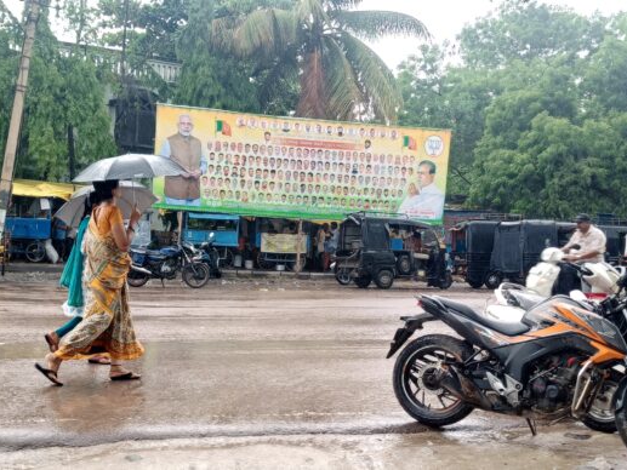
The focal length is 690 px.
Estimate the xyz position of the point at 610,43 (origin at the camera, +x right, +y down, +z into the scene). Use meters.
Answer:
(11.64, -7.58, 28.58)

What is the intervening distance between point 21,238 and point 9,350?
559 inches

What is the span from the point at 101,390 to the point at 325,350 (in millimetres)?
2902

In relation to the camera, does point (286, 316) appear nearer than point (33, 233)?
Yes

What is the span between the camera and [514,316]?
4.68 metres

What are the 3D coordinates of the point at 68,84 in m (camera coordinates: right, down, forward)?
(-7.40, -4.57, 20.30)

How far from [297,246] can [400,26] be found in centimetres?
844

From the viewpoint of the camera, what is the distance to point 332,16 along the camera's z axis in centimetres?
2315

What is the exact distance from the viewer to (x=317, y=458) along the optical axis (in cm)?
403

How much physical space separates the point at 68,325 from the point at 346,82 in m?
17.7

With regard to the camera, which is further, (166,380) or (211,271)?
(211,271)

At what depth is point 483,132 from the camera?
3041 centimetres

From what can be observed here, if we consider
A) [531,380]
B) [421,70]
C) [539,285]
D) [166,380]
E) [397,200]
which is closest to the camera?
[531,380]

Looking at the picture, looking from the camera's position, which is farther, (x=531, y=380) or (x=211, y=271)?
(x=211, y=271)

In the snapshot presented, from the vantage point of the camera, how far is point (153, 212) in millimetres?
22353

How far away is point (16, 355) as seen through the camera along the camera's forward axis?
638cm

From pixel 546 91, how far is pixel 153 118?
1516 cm

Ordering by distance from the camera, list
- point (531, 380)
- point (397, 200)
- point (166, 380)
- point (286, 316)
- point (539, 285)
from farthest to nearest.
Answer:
point (397, 200) → point (286, 316) → point (539, 285) → point (166, 380) → point (531, 380)

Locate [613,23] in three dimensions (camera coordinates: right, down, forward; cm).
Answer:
(1351, -961, 3291)

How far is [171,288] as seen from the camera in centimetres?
1561

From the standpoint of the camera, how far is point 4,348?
264 inches

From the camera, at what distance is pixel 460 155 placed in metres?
30.9

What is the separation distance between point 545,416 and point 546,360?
341 mm
